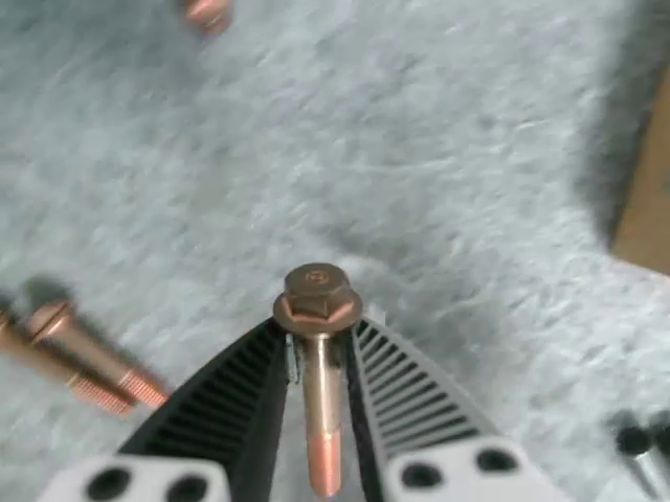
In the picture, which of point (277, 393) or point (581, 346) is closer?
point (277, 393)

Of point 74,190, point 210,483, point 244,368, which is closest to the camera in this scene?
point 210,483

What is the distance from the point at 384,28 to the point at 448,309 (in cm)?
12.6

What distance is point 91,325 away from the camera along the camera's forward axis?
8.26 inches

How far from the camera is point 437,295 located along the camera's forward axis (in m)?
0.220

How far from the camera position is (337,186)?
0.678ft

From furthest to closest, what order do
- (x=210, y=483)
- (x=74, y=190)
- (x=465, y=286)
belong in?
(x=465, y=286) > (x=74, y=190) > (x=210, y=483)

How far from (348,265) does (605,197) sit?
0.401 feet

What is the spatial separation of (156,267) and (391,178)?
0.110 meters

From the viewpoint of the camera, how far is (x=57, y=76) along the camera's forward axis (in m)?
0.189

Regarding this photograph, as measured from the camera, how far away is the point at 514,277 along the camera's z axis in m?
0.222

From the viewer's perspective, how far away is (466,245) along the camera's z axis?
21.7cm

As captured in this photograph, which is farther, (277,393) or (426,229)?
(426,229)

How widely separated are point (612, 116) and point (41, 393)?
0.284m

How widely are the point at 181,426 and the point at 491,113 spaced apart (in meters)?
0.178

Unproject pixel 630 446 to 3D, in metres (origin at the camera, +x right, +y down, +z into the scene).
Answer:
(0.149, 0.100, 0.239)

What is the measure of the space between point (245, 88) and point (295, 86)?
0.021 metres

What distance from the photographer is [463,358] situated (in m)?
0.228

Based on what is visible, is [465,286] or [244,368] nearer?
[244,368]

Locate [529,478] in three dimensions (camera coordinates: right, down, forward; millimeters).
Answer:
(28, 34, 69)

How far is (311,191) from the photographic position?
0.677ft

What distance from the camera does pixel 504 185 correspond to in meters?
0.213

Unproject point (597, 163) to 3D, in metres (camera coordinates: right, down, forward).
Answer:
(0.118, -0.038, 0.214)
